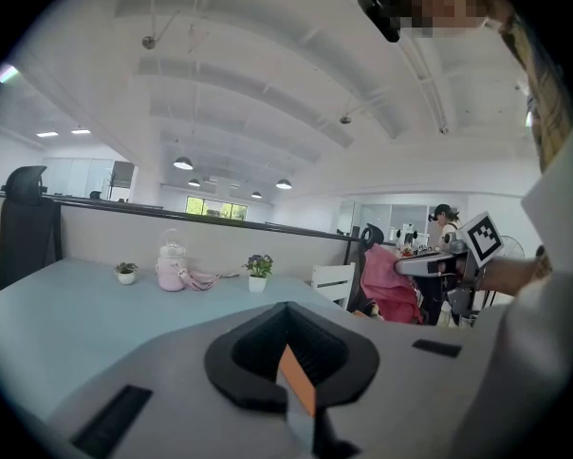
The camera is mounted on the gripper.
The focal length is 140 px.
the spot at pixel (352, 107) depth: 2.26 meters
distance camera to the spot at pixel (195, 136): 3.40 meters
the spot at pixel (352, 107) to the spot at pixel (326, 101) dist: 0.54 meters
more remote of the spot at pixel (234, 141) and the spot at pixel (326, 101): the spot at pixel (234, 141)
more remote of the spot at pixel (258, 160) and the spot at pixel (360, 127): the spot at pixel (258, 160)
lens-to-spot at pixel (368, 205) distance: 4.57 meters
